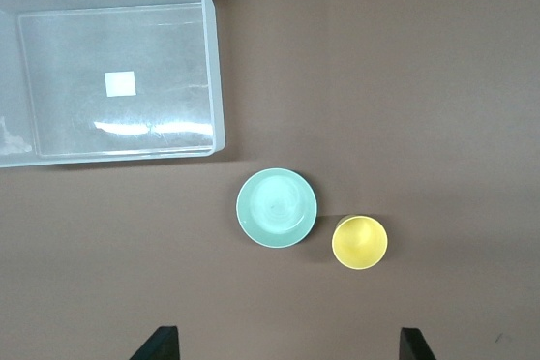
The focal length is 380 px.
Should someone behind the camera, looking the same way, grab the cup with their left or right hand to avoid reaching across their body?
right
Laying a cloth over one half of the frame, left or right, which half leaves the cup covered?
right
